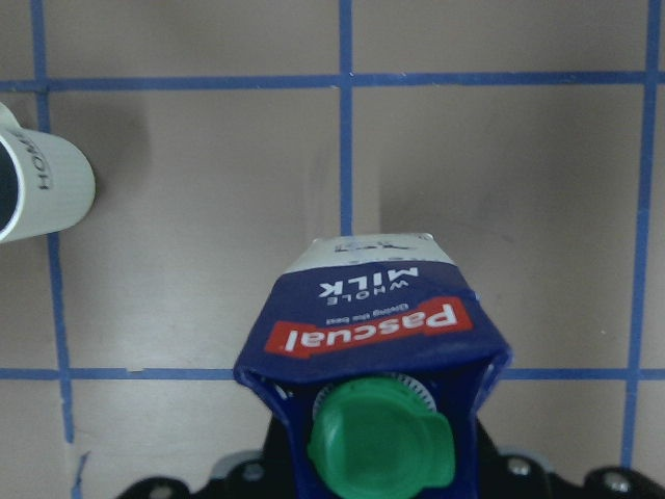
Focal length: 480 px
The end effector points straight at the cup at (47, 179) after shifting 21 centimetres left and 9 centimetres up.
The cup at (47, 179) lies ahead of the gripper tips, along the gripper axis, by 17 centimetres.
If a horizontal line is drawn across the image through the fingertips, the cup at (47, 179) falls above it.
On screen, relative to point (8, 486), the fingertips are higher.
